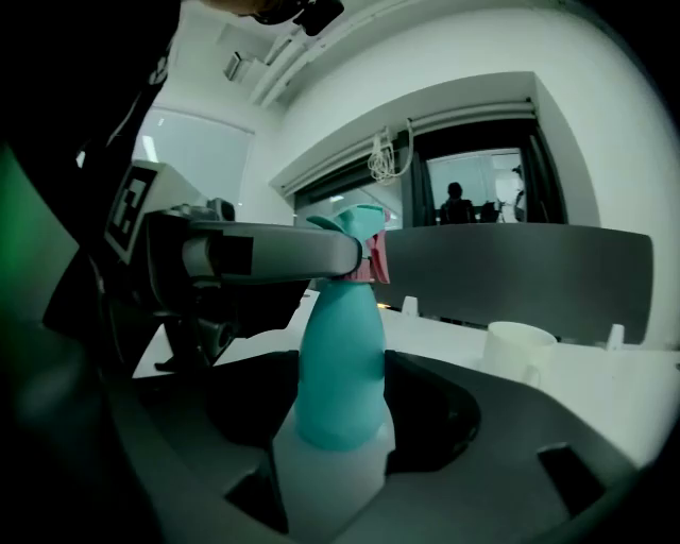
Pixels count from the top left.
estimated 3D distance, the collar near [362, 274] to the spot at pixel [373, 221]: 4.2 cm
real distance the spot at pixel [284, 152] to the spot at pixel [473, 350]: 183.7 cm
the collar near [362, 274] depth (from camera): 10.0 cm
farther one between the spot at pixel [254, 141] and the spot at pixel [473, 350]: The spot at pixel [254, 141]
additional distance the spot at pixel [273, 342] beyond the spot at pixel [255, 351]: 3.6 cm
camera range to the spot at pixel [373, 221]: 11.3 cm
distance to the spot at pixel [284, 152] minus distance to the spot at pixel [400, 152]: 48.3 cm
